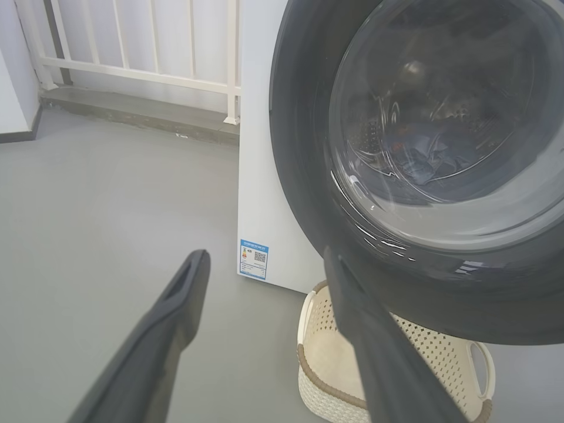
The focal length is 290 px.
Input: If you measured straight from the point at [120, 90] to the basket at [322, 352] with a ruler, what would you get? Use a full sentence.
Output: Measured in 3D, the distance from the point at [120, 90] to the basket at [322, 352] is 139.4 centimeters.
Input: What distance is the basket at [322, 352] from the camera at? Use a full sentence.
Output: The basket at [322, 352] is at a depth of 56.2 centimeters.
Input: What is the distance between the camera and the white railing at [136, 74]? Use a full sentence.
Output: Relative to the camera, the white railing at [136, 74] sits at a depth of 115.3 centimeters.
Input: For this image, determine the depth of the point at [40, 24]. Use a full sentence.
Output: The camera sees the point at [40, 24] at a depth of 114.6 centimeters.
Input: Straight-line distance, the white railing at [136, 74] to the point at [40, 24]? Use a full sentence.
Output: The distance separating the white railing at [136, 74] and the point at [40, 24] is roughly 50.8 centimeters.
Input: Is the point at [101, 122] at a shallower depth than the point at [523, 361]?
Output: No
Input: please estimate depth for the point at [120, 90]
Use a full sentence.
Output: In camera coordinates, the point at [120, 90] has a depth of 129.8 centimeters.
